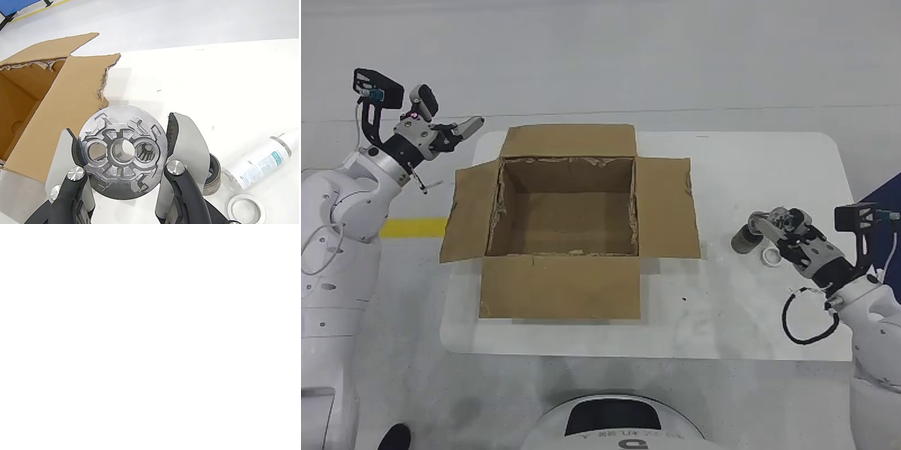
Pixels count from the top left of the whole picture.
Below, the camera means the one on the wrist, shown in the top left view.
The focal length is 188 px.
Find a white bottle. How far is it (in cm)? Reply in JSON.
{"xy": [258, 163], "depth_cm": 26.1}
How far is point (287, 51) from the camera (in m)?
0.36
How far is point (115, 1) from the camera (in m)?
2.41
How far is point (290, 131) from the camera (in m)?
0.29
